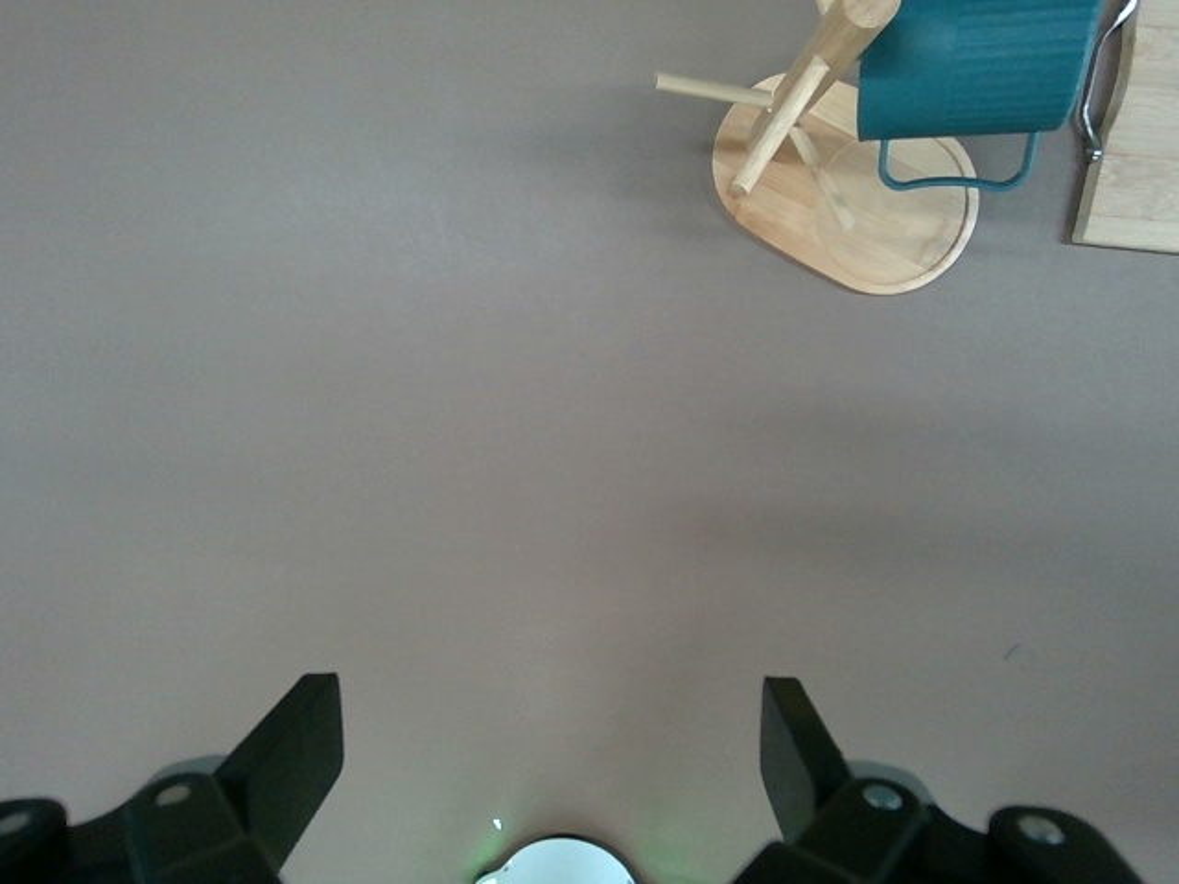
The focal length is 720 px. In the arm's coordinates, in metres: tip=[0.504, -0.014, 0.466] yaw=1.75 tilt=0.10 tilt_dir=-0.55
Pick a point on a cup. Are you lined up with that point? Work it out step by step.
Cup: at (968, 65)
Going straight down, the gripper lands at: (619, 433)
Offset right in the picture ≈ 0.179 m
Offset up in the picture ≈ 0.212 m
Picture right, in the arm's axes = (cos(yaw), sin(yaw)) = (cos(1.75), sin(1.75)) = (-0.178, 0.984)
Picture up, in the arm's axes = (-sin(yaw), cos(yaw)) = (-0.984, -0.178)
Move = offset right × picture right + offset up × picture up = 0.179 × (-0.178, 0.984) + 0.212 × (-0.984, -0.178) = (-0.240, 0.138) m
New position = tip + move = (0.504, -0.014) + (-0.240, 0.138) = (0.264, 0.124) m
Distance to move = √((-0.240)² + 0.138²) = 0.277 m
Lined up (within 0.02 m)? 0.277 ≥ 0.02, so no
